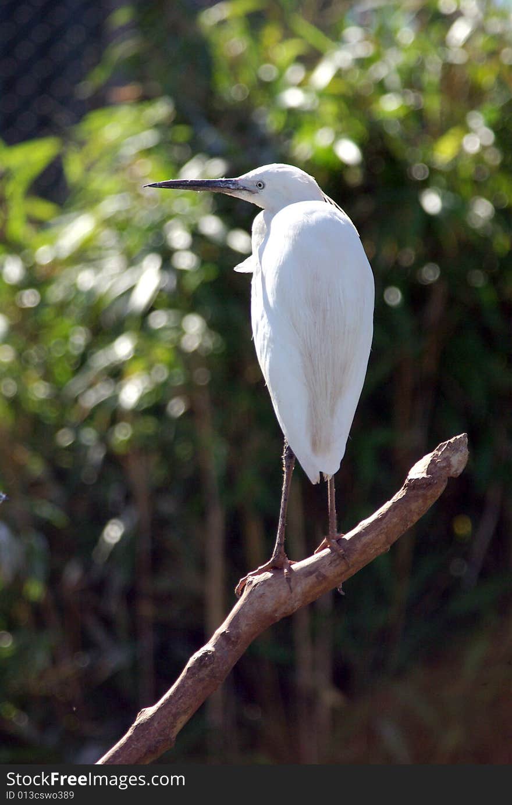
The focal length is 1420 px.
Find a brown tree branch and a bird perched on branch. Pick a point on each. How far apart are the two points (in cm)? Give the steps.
Brown tree branch: pixel (281, 604), depth ≈ 126.8 cm
Bird perched on branch: pixel (305, 322), depth ≈ 136.0 cm
Gap in the image plane ≈ 25.9 cm
Depth gap = 136.0 − 126.8 = 9.2 cm
Total distance = √(gap in the image plane² + depth gap²) = √(25.9² + 9.2²) = 27.5 cm
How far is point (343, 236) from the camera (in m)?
1.359
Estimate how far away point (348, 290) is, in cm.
135.7
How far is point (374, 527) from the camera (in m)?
1.285
